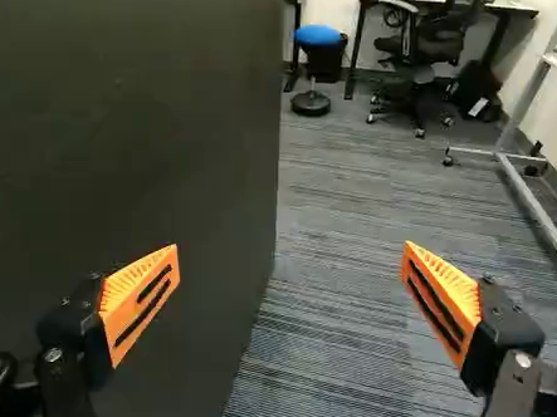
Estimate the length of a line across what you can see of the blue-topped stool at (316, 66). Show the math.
Physical size ≈ 60.6 cm
Endpoints: (311, 114), (322, 26)
Apparent size = √((322 − 311)² + (114 − 26)²) = 89 px
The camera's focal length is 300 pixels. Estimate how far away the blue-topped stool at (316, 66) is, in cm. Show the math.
Distance from the camera = focal length × physical size / apparent size = 300 × 60.6 / 89 = 204.3 cm
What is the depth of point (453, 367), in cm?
94.3
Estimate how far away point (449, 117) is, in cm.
233.3
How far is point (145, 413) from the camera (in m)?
0.370
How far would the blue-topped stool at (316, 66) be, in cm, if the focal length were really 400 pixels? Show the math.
Distance from the camera = focal length × physical size / apparent size = 400 × 60.6 / 89 = 272.4 cm
